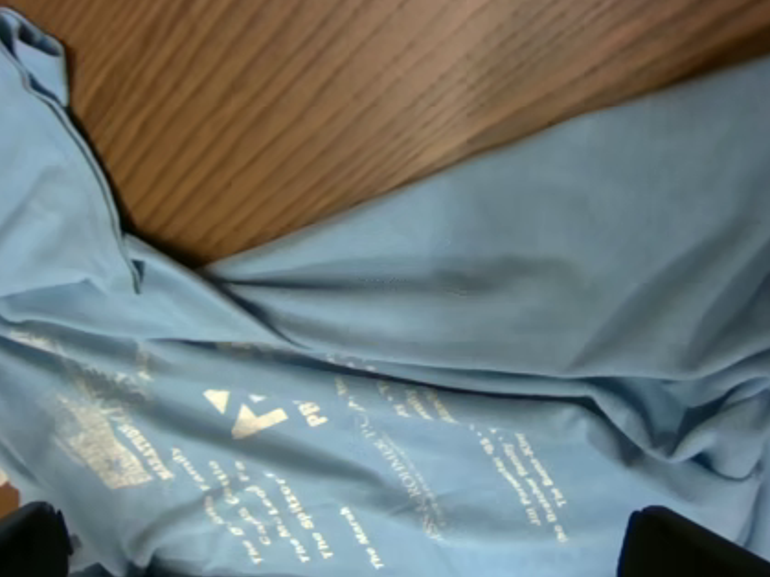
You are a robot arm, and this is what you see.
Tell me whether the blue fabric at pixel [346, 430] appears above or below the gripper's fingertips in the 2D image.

above

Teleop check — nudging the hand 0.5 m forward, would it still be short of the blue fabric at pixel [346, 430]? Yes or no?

no

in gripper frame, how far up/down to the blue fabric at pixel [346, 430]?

0.122 m down

